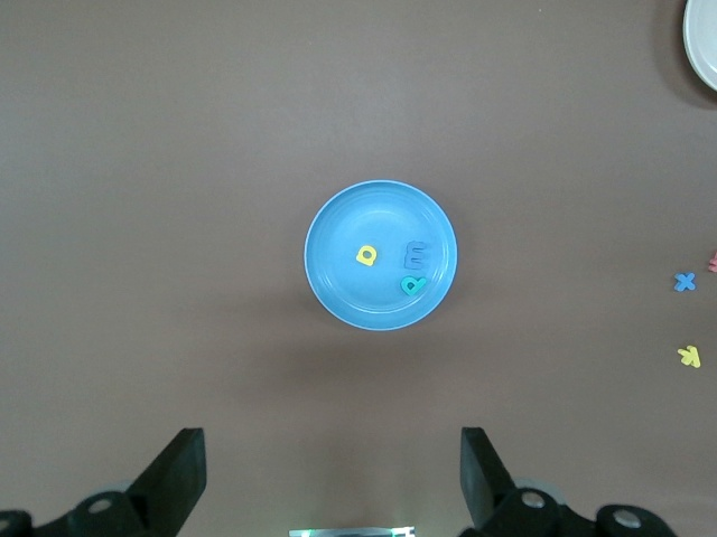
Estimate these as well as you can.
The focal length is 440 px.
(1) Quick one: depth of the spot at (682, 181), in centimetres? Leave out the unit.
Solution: 57.2
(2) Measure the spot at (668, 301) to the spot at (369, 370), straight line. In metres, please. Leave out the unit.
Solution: 0.431
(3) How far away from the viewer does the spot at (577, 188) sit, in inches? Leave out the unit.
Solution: 22.5
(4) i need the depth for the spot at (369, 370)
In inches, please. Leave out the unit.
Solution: 24.2
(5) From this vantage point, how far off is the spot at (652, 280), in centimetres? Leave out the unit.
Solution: 59.7
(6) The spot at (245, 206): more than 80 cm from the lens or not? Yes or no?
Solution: No.
